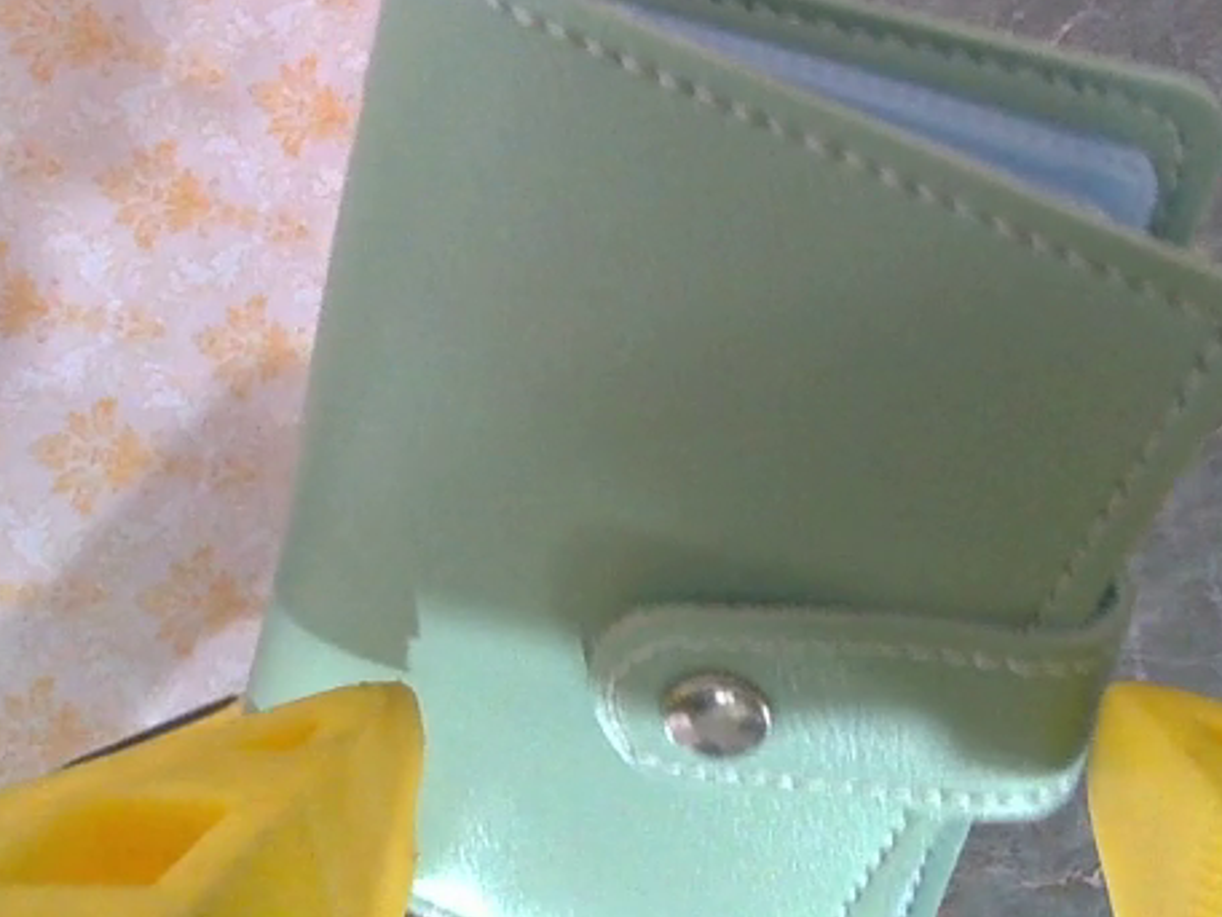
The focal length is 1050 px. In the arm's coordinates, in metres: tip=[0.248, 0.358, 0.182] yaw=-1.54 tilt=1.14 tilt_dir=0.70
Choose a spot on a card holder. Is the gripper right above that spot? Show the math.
Card holder: at (746, 376)
Where the gripper would land: (760, 734)
Offset right in the image ≈ 0.013 m
Offset up in the image ≈ 0.028 m
Image right, in the arm's axes = (cos(yaw), sin(yaw)) = (cos(-1.54), sin(-1.54)) = (0.031, -1.000)
Image up, in the arm's axes = (-sin(yaw), cos(yaw)) = (1.000, 0.031)
Move = offset right * image right + offset up * image up = 0.013 * (0.031, -1.000) + 0.028 * (1.000, 0.031) = (0.028, -0.012) m
Target = tip + move = (0.248, 0.358) + (0.028, -0.012) = (0.276, 0.346) m
Length of the move = sqrt(0.028^2 + (-0.012)^2) = 0.030 m
Lined up (within 0.02 m)? 0.030 >= 0.02, so no
